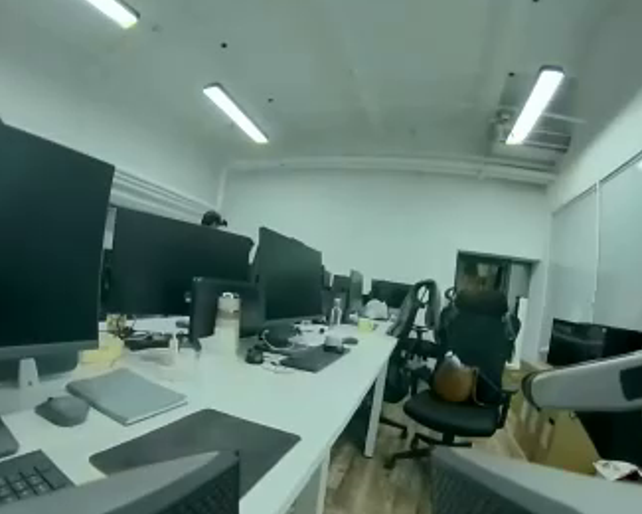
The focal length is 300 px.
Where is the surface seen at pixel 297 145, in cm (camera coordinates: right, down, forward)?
(-39.0, -181.2, 477.1)

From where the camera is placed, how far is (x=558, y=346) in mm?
1754

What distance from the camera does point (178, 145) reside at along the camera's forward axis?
13.185 feet

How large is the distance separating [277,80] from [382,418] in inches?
154.16

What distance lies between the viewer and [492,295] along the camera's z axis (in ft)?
5.611

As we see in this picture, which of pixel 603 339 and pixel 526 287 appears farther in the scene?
pixel 526 287

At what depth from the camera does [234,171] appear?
5100 mm

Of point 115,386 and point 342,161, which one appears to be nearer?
point 115,386

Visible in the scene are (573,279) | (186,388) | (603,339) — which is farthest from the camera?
(573,279)

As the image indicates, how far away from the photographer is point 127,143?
3250 mm

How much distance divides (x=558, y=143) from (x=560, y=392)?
168.70 inches

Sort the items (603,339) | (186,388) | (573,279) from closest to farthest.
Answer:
(186,388)
(603,339)
(573,279)

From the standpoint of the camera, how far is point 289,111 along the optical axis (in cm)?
417.8

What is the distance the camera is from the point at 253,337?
1.264 metres

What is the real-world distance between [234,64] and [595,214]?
13.989 ft

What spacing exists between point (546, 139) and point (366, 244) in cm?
275.4

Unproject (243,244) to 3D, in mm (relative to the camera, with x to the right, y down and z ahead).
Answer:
(-359, -64, 1380)

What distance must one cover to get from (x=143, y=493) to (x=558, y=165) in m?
4.713

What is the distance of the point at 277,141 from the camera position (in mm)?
4895

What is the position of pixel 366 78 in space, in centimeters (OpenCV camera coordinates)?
(50.5, -212.8, 330.7)

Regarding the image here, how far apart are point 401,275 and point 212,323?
3.388 m

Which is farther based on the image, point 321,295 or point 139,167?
point 139,167

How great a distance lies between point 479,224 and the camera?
3.866 m
